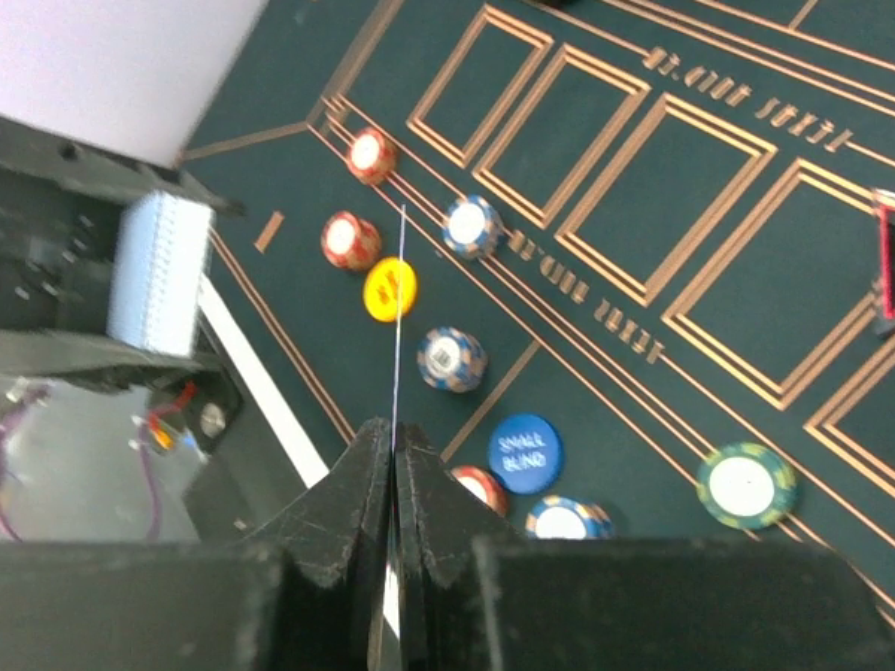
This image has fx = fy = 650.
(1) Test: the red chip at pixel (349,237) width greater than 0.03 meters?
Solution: Yes
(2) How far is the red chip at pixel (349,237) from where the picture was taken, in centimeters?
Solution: About 51.1 centimeters
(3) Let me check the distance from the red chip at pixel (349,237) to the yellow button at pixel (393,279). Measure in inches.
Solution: About 2.0 inches
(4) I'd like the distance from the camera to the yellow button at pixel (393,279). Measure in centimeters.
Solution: About 49.7 centimeters
